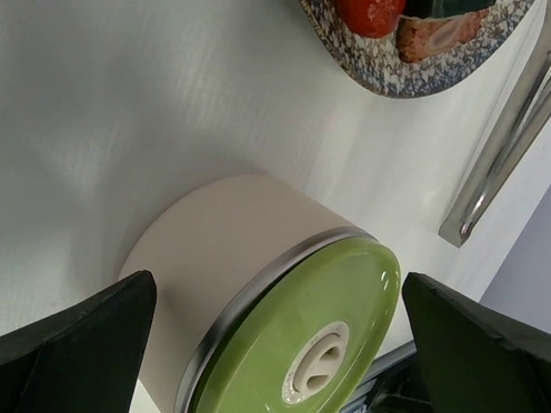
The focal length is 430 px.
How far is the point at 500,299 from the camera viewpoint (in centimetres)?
82.1

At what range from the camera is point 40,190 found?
0.465ft

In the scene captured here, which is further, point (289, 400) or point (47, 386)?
point (289, 400)

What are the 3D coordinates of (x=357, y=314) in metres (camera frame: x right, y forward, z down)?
(0.036, 0.191, 0.048)

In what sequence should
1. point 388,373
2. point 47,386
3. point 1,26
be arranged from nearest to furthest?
point 47,386 < point 1,26 < point 388,373

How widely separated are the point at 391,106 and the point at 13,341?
0.748ft

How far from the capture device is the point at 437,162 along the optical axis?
341 millimetres

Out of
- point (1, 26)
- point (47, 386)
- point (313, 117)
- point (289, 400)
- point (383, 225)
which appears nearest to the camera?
point (47, 386)

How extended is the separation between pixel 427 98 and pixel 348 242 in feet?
0.548

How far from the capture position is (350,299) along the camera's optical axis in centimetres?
17.8

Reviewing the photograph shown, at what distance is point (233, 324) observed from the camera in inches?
5.37

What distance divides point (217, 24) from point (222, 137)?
0.144 ft

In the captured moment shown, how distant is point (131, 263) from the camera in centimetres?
17.6

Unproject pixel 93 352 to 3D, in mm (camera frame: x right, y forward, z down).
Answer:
(-42, 100, 34)

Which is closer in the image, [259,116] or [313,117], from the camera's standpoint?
[259,116]

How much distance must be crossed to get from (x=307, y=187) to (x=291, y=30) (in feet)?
0.284

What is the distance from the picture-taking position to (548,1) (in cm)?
33.5

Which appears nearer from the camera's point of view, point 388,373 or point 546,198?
point 388,373

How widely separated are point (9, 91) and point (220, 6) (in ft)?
0.240

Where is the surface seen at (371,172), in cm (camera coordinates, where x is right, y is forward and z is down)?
(6.2, 28.0, -2.2)

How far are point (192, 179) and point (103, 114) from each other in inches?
1.89

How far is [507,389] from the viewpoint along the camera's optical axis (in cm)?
7.9

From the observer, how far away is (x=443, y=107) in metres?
0.302
